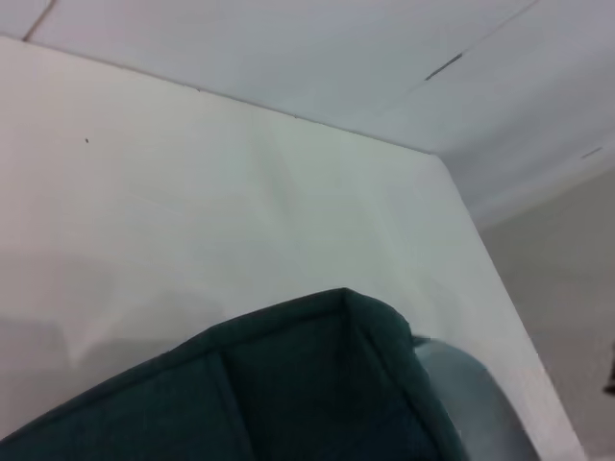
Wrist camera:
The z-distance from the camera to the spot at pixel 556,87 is 76.4 centimetres.
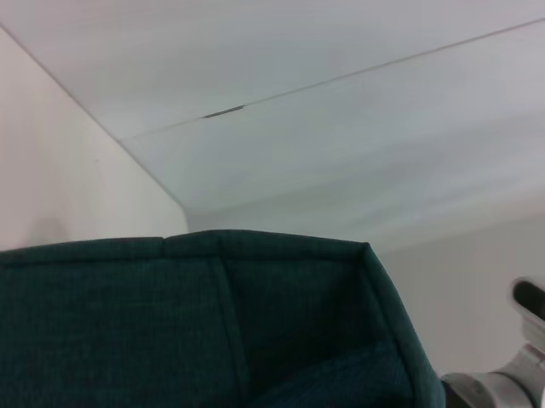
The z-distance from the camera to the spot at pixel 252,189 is 79.9 centimetres.
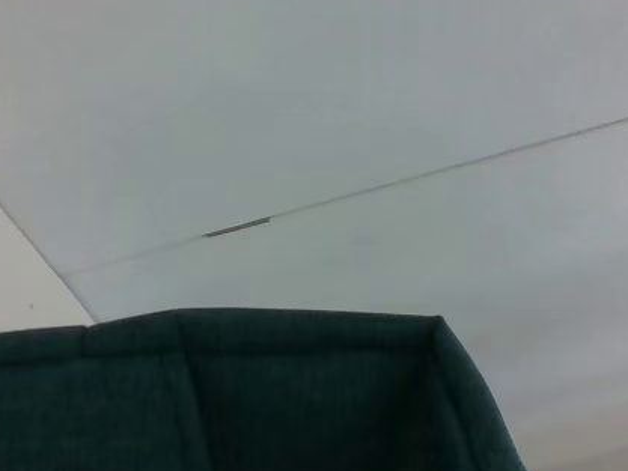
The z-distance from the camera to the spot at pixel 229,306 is 70.3 centimetres.
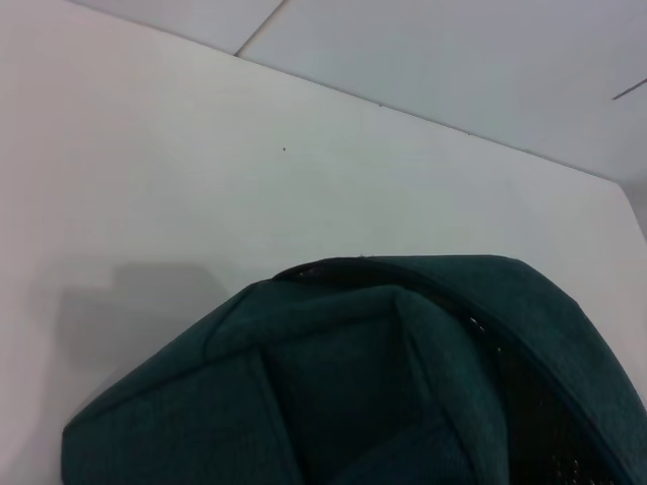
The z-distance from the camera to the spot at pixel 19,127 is 30.1 centimetres.
